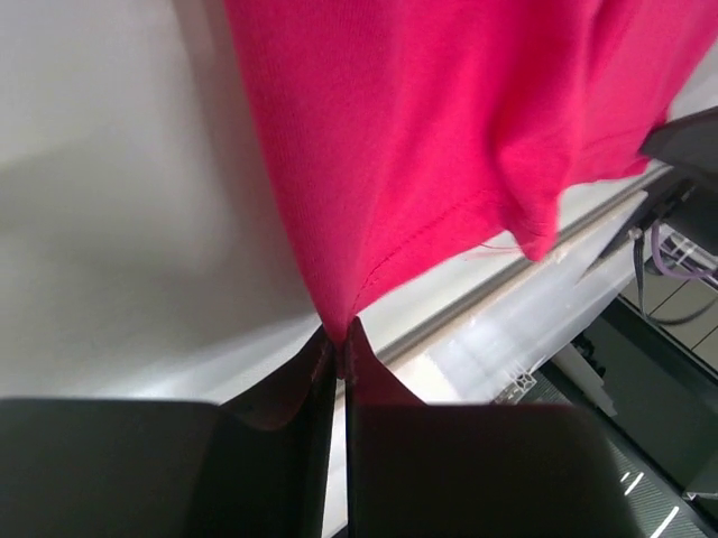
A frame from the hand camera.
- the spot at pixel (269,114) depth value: 8 cm
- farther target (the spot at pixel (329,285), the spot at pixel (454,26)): the spot at pixel (329,285)
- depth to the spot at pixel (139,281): 9 cm
